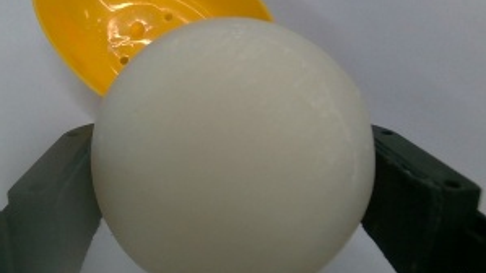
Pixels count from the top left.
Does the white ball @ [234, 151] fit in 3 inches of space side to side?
Yes.
